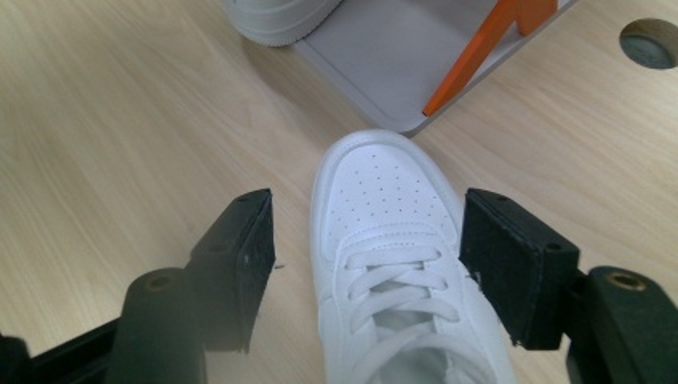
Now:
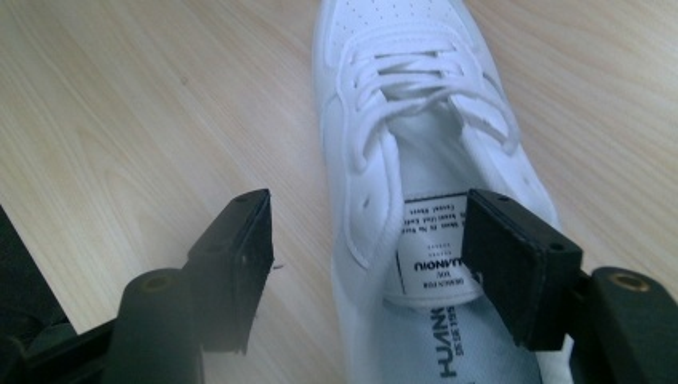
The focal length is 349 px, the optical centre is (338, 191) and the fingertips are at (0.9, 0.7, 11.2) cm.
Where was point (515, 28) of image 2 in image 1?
[498, 178]
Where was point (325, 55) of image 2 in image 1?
[321, 245]
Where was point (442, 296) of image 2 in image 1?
out of view
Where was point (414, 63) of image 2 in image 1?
[403, 274]
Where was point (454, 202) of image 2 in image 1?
out of view
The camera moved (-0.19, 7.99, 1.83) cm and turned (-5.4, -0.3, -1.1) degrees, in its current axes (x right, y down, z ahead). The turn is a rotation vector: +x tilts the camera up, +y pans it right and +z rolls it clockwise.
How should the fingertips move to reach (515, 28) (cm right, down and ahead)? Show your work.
Same point in image 1: (498, 178)
Lens distortion: small
Without the rotation = (498, 178) rotated by (5.4, 0.3, 1.1) degrees = (502, 148)
Disparity in y = 148 - 28 = 120 px
Pixels from centre = 148 - 191 = -43 px
Depth = (focal length * move down - pixels from centre * move ahead) / disparity = (349 * 7.99 - (-43) * 1.83) / 120 = (2788.51 - (-78.69)) / 120 = 2867.2 / 120 = 23.9 cm
Right of the camera ≈ 12.3 cm
Down from the camera ≈ -11.3 cm
Offset = (right, down, depth) - fingertips = (12.3, -11.3, 23.9) - (0.9, 0.7, 11.2) = (11.4, -12.0, 12.7) cm
Would closing now pinch that exact spot? no
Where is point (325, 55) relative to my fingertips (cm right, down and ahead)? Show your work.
Same point in image 1: (321, 245)
Lens distortion: small
Without the rotation = (321, 245) rotated by (5.4, 0.3, 1.1) degrees = (322, 211)
Disparity in y = 211 - 55 = 156 px
Pixels from centre = 211 - 191 = 20 px
Depth = (focal length * move down - pixels from centre * move ahead) / disparity = (349 * 7.99 - 20 * 1.83) / 156 = (2788.51 - 36.6) / 156 = 2751.91 / 156 = 17.6 cm
Right of the camera = (x - centre x) * depth / focal length = (325 - 338) * 17.6 / 349 = -0.7 cm
Down from the camera = (y - centre y) * depth / focal length = (55 - 191) * 17.6 / 349 = -6.9 cm
Offset = (right, down, depth) - fingertips = (-0.7, -6.9, 17.6) - (0.9, 0.7, 11.2) = (-1.6, -7.6, 6.4) cm
Would closing now pinch that exact spot? no
